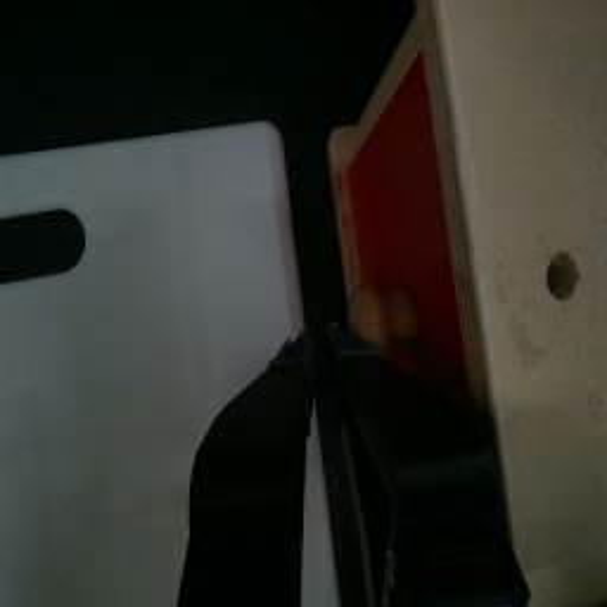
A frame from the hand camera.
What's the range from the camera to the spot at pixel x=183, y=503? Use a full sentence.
The spot at pixel x=183, y=503 has a depth from the camera of 17.2 centimetres.
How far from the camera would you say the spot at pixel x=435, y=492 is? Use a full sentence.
The estimated depth of the spot at pixel x=435, y=492 from the camera is 7.1 centimetres.
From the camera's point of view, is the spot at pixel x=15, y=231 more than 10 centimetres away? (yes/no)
yes
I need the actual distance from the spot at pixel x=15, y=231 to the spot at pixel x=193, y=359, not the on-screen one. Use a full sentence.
The segment joining the spot at pixel x=15, y=231 and the spot at pixel x=193, y=359 has a length of 9.1 centimetres.
